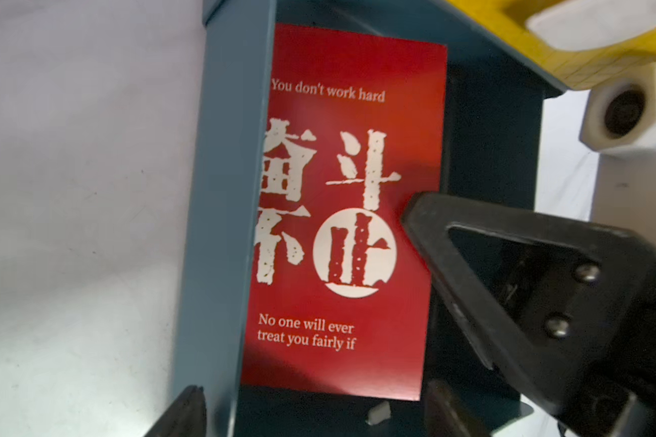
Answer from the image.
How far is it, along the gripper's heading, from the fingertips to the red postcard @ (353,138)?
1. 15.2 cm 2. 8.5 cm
2
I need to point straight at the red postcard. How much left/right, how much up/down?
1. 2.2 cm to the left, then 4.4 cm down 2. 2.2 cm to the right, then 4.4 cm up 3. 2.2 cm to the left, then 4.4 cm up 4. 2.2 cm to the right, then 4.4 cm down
2
